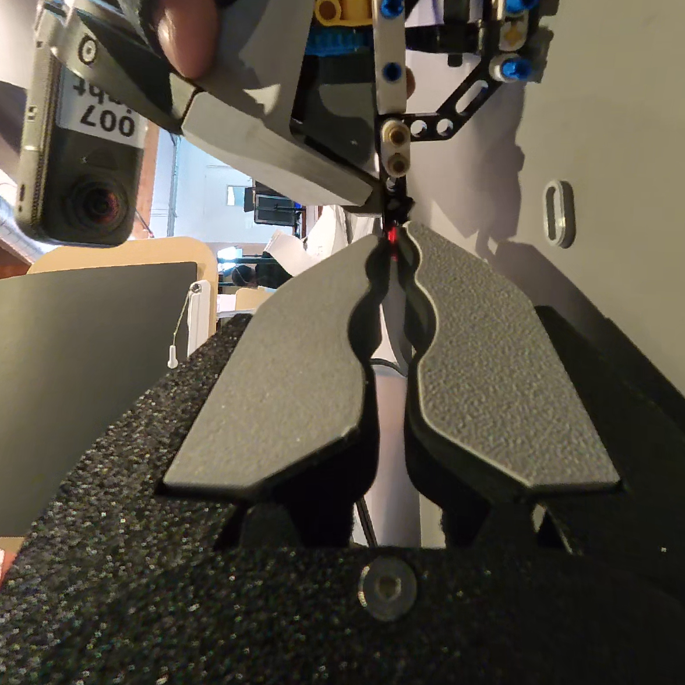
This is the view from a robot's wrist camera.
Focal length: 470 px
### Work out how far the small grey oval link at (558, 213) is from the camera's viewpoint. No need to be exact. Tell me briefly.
From the lens, the small grey oval link at (558, 213) is about 0.10 m away.

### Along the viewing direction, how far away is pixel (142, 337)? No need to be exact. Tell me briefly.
Pixel (142, 337) sits 0.58 m from the camera.

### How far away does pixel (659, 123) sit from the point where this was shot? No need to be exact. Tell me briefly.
The distance between the lens and pixel (659, 123) is 0.07 m.

